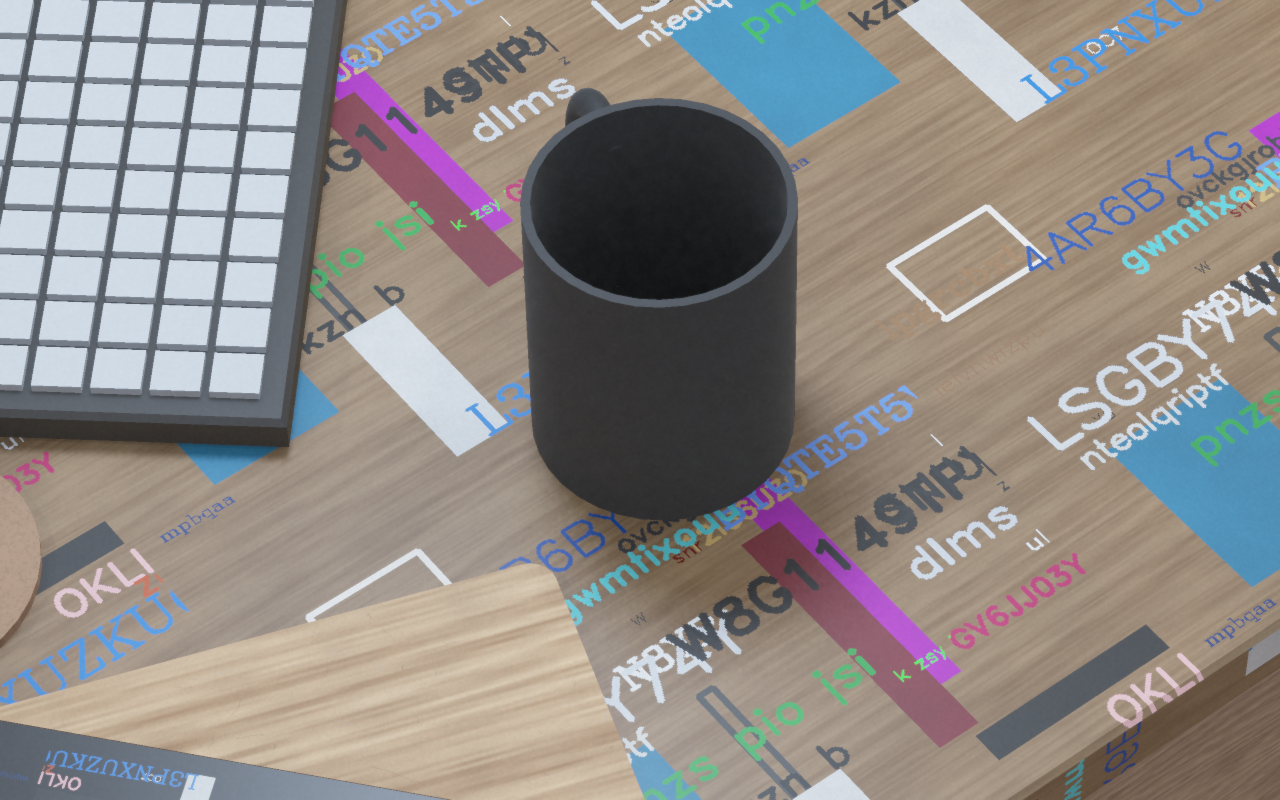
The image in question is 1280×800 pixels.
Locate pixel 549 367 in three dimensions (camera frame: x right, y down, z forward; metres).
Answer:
(-0.028, -0.010, 1.519)

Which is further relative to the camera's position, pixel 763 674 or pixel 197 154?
pixel 197 154

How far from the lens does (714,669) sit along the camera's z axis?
4.964ft

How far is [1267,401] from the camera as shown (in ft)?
5.17

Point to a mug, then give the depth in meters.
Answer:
(666, 366), 1.490 meters

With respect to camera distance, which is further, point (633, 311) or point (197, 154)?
point (197, 154)

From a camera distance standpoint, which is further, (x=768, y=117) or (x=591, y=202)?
(x=768, y=117)

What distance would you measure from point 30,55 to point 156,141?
62 millimetres

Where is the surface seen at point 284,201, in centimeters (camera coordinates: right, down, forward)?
(-11.6, -6.5, 161.3)

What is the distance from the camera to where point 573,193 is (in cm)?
153.5

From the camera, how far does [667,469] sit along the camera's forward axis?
1529mm

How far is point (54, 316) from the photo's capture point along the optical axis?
1584 mm

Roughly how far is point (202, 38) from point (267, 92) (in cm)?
3.6

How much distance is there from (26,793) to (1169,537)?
0.37 metres

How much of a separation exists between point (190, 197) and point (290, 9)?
89 millimetres

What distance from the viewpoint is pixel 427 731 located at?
1.50 m

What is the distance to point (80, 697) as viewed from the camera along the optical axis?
59.31 inches

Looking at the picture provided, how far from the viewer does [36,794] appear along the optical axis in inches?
56.60
